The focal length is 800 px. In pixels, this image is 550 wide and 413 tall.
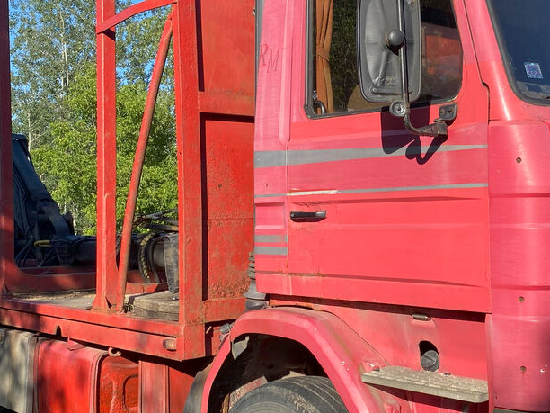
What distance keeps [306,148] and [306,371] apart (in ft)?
3.49

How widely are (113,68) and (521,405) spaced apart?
10.6 feet

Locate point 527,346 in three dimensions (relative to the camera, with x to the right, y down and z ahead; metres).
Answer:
(0.83, 0.46, 2.57)

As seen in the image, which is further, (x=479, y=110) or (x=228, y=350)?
(x=228, y=350)

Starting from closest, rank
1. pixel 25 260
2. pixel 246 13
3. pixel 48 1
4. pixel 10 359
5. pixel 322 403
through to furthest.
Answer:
pixel 322 403 < pixel 246 13 < pixel 10 359 < pixel 25 260 < pixel 48 1

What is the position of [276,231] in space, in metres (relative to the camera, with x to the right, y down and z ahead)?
(0.01, 0.12, 3.78)

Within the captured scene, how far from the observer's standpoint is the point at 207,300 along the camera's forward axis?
166 inches

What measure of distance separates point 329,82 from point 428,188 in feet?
2.68

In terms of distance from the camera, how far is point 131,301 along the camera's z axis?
16.1ft

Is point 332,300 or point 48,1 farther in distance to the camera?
point 48,1

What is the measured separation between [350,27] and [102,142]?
6.49 ft

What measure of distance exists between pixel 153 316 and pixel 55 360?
3.65 ft

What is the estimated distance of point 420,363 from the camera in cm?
310

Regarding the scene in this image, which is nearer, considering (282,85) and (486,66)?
(486,66)

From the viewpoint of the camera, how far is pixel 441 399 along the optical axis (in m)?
2.96

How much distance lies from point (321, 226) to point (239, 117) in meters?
1.14

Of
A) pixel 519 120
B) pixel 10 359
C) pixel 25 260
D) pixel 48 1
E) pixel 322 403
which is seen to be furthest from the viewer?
pixel 48 1

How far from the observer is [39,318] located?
5534 mm

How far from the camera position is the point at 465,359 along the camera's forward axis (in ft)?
9.53

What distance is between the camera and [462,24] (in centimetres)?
293

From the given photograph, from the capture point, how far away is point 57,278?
21.5 feet

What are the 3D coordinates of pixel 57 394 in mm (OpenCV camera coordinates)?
(-1373, 1191, 5235)

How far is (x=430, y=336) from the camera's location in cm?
303
